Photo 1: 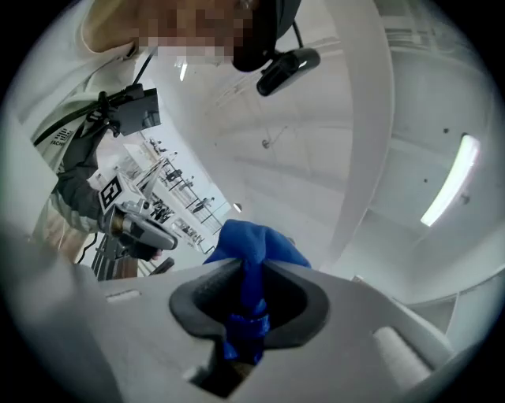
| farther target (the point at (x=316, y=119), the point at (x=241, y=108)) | point at (x=241, y=108) |
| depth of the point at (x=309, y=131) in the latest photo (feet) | 6.8 |
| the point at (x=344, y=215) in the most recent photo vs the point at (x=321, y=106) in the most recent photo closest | point at (x=344, y=215) in the most recent photo |
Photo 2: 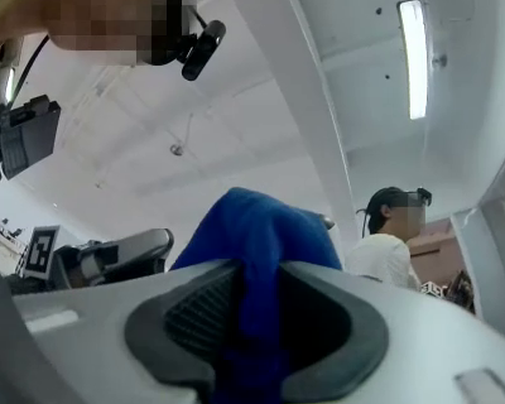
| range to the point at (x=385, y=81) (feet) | 6.2 |
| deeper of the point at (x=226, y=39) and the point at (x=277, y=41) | point at (x=226, y=39) |
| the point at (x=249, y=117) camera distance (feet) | 8.5 |
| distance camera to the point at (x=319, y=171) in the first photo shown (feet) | 8.2 |
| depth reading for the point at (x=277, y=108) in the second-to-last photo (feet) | 7.1 |
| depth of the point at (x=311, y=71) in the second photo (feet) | 2.4 |
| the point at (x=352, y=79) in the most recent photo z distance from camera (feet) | 6.5 |
